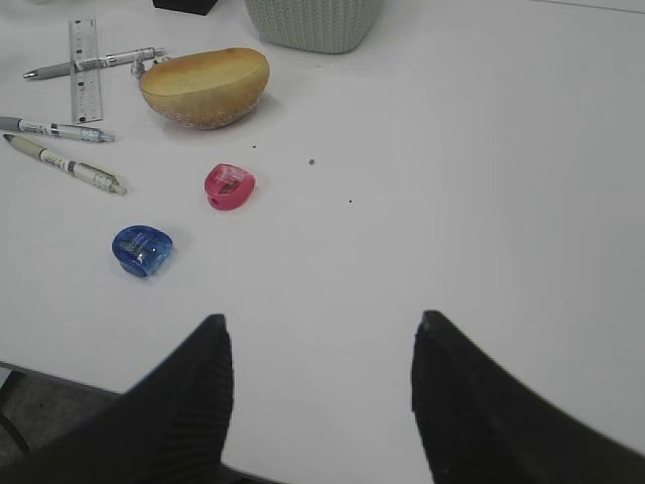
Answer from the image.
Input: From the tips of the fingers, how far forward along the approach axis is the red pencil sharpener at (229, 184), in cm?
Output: 29.7
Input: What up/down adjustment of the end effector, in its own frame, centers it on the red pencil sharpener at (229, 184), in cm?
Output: down 7.0
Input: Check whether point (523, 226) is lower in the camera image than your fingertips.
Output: No.
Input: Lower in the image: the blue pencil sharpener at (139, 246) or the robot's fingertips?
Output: The robot's fingertips.
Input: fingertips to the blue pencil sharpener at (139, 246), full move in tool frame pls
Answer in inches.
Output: left 5.3; down 4.0; forward 9.6
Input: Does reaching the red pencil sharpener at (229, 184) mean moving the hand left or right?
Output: left
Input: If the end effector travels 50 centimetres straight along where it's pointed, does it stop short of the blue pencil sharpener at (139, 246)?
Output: No.
